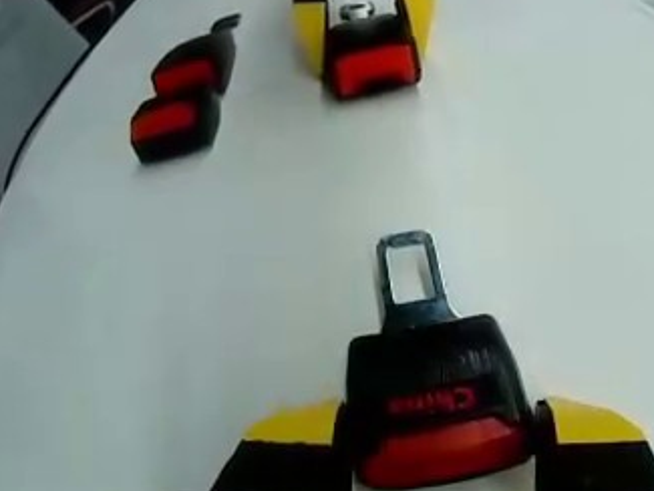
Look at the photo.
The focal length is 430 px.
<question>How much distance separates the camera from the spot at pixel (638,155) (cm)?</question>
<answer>Roughly 15.8 cm.</answer>
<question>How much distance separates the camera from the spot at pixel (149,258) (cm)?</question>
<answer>Roughly 19.1 cm.</answer>
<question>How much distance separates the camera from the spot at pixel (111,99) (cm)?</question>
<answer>Roughly 32.2 cm.</answer>
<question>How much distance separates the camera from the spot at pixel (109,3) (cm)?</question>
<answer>Roughly 150.4 cm.</answer>
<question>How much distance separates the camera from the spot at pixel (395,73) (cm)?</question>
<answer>Roughly 21.1 cm.</answer>
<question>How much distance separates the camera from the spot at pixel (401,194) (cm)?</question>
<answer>Roughly 17.7 cm.</answer>
